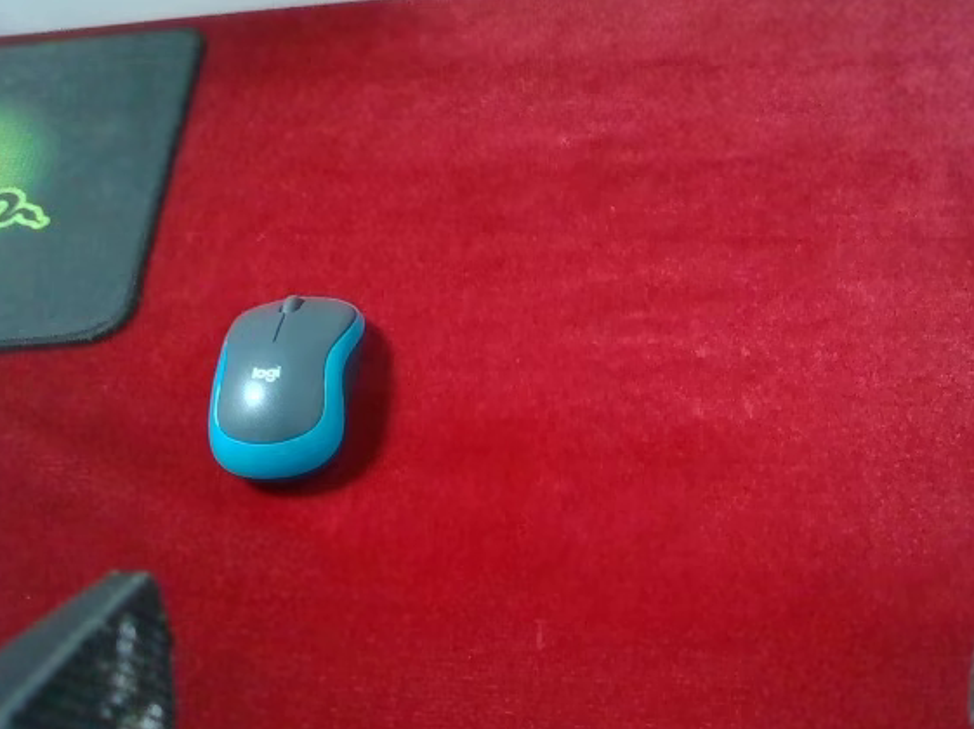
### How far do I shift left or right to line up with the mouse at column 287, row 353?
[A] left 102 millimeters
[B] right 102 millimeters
A

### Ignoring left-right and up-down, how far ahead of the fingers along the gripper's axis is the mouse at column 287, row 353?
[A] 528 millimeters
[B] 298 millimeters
B

